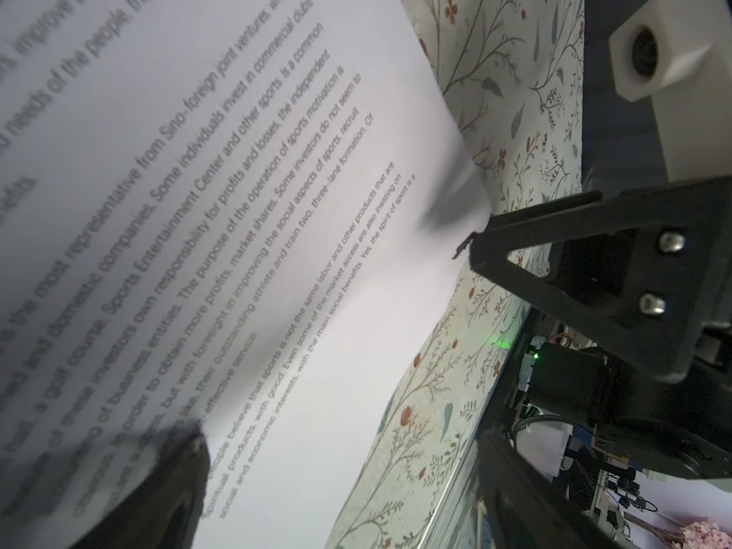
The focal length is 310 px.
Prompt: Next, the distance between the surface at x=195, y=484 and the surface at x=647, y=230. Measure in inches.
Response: It's about 6.6 in.

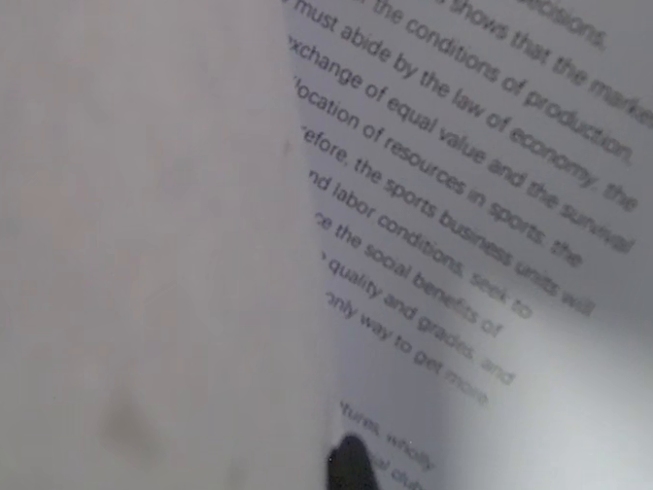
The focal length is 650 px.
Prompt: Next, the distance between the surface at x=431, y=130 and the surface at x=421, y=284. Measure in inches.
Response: It's about 1.1 in.

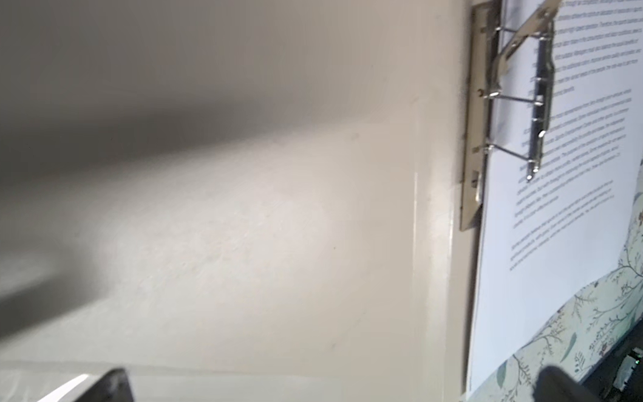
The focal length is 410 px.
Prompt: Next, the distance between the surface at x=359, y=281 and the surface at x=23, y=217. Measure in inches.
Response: It's about 4.6 in.

